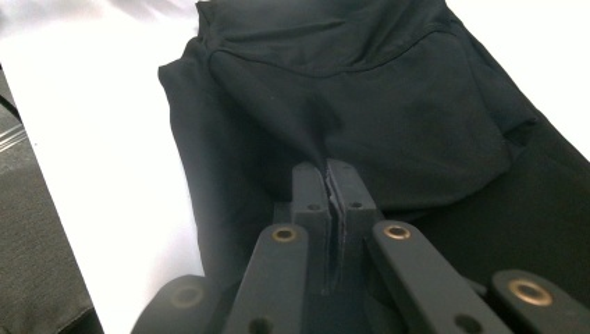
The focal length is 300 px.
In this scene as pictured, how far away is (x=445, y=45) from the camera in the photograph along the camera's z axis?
0.211 metres

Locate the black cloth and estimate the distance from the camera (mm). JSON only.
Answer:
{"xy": [362, 82], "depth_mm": 202}

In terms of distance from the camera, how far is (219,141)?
0.174 metres

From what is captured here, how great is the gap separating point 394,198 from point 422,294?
0.109 m

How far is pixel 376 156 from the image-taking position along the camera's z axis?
6.80 inches

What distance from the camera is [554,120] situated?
181mm

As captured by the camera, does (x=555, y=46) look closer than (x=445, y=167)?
No

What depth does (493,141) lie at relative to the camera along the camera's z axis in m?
0.174

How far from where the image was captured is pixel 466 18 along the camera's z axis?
0.789 feet

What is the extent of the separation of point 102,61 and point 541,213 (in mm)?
304

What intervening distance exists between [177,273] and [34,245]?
0.261 metres

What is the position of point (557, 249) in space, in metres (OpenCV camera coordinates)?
(0.112, 0.036, 0.128)

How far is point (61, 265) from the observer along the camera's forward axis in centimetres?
31.2

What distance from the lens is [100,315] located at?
13.6cm

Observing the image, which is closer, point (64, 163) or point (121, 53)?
point (64, 163)

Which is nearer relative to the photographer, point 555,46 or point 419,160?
point 419,160

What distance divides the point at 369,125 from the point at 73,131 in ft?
0.629

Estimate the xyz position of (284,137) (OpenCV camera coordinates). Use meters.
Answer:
(-0.006, -0.017, 0.173)
